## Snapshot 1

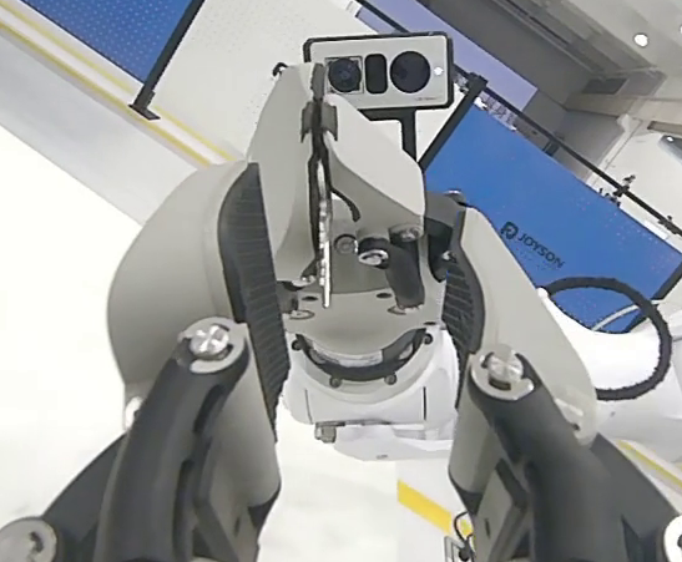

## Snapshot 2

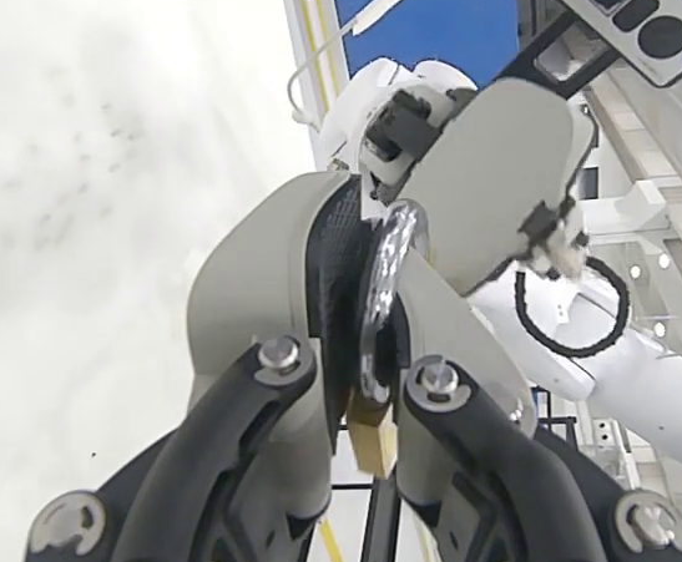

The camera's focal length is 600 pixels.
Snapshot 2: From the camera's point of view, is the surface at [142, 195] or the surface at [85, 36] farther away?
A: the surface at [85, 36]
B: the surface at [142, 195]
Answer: B
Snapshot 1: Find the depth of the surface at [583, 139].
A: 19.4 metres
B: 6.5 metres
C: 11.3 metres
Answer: B
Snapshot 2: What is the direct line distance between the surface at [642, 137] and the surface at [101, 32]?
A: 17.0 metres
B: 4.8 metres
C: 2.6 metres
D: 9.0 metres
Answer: D
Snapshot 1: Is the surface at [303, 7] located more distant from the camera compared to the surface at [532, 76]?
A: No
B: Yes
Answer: A
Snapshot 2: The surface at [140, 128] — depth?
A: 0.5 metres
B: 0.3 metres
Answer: B
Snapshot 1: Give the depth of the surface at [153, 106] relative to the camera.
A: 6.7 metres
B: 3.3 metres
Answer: B
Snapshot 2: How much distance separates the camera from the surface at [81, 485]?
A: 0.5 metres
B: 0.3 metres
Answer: B
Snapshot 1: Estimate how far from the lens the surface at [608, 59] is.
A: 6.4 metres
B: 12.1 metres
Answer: A
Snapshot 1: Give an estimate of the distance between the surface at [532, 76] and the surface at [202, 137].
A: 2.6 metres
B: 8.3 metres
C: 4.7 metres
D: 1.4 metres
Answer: C
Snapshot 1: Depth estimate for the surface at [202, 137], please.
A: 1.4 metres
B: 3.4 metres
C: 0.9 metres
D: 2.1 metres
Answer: B
